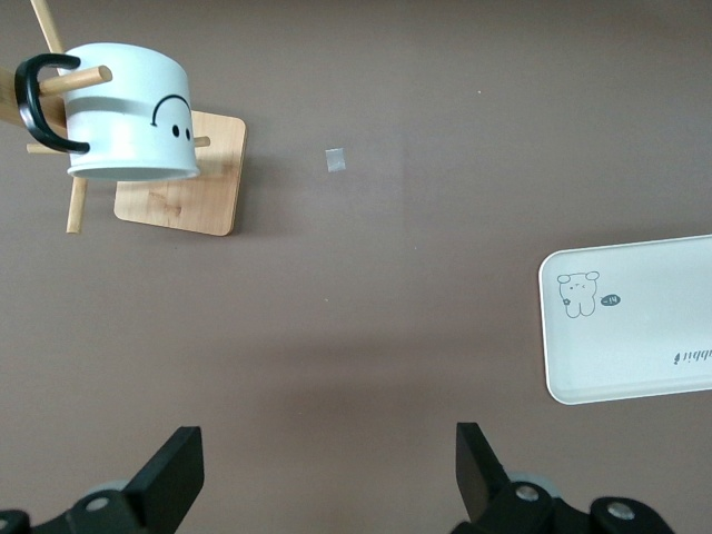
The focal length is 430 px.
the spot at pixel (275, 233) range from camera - 59.4 centimetres
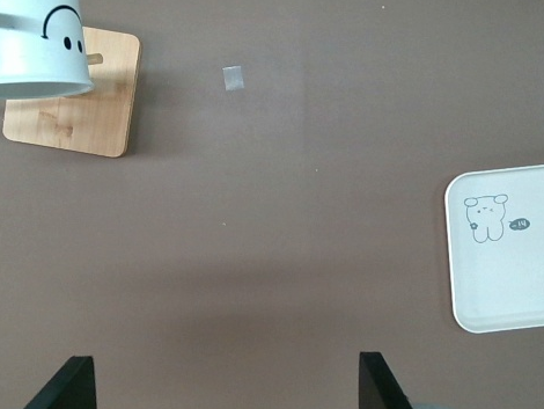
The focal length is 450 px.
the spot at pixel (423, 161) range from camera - 60.3 centimetres
